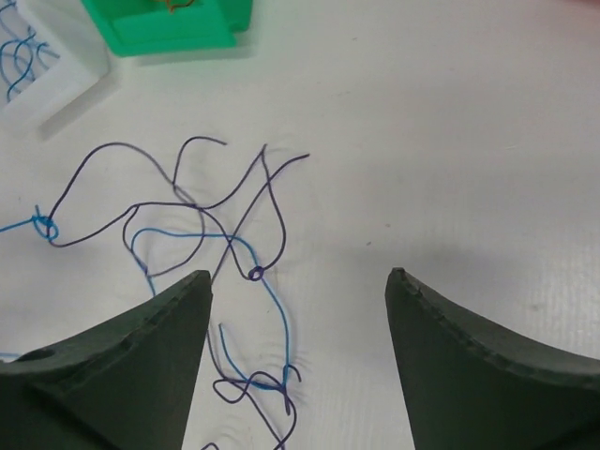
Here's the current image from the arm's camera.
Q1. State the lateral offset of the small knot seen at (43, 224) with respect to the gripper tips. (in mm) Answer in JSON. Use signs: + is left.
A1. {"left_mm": 260}

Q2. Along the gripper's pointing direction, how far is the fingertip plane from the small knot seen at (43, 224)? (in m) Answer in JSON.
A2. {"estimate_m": 0.179}

